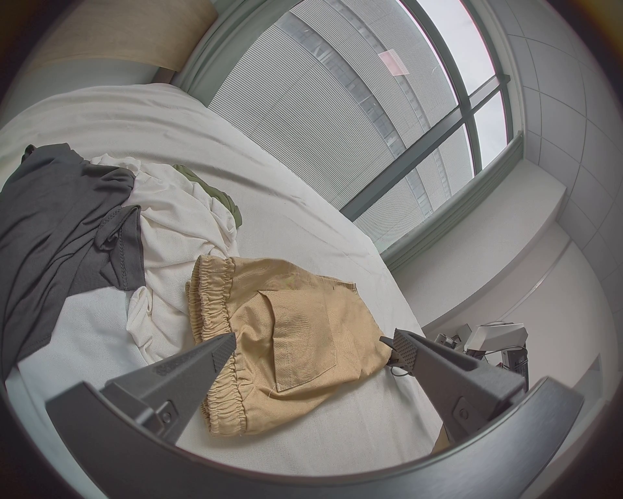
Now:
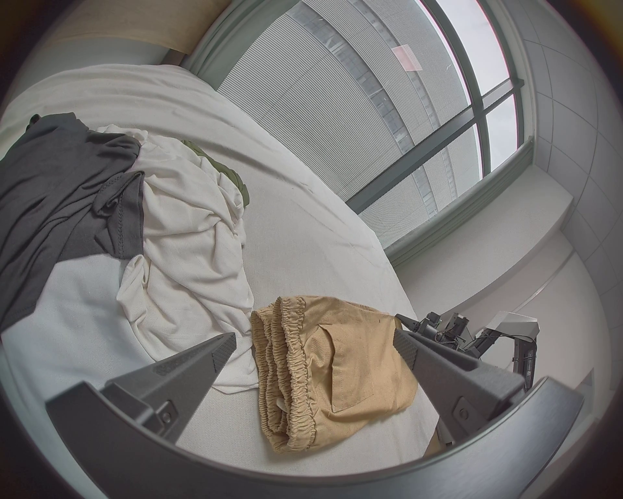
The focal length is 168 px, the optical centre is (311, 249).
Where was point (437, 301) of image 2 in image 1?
[438, 302]
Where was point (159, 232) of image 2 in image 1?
[158, 264]
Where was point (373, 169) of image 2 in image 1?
[366, 174]
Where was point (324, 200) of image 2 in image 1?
[318, 210]
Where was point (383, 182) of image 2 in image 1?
[376, 187]
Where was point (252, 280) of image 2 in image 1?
hidden
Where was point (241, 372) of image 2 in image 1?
hidden
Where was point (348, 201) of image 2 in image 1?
[342, 208]
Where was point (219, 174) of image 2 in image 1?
[211, 199]
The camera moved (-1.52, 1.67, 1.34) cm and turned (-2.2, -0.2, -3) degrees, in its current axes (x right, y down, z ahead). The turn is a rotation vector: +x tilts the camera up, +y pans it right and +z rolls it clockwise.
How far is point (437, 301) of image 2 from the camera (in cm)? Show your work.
Match in image 1: (438, 302)
Lens distortion: too large to triangulate
Depth by eye ≈ 154.2 cm
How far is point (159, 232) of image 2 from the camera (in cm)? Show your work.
Match in image 1: (158, 264)
Lens distortion: too large to triangulate
Depth by eye ≈ 11.5 cm
